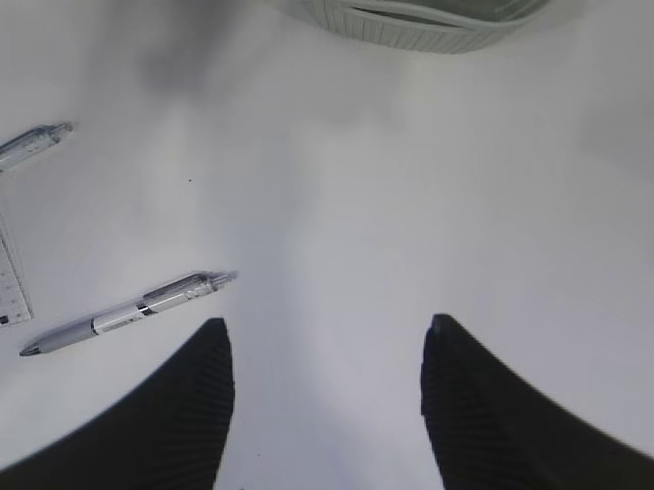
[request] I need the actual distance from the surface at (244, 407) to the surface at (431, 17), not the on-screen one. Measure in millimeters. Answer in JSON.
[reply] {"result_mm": 272}
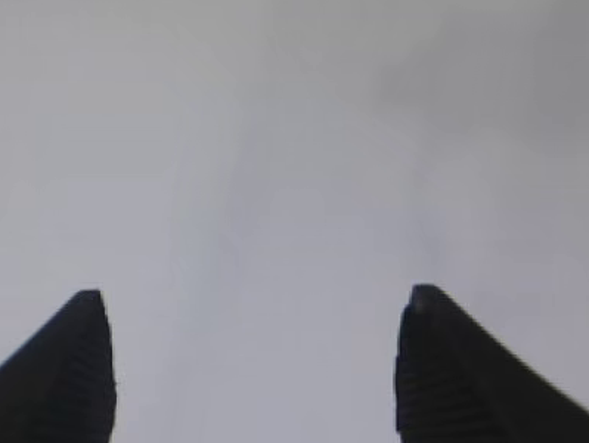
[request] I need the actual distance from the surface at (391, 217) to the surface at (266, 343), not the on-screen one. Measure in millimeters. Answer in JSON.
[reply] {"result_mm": 89}
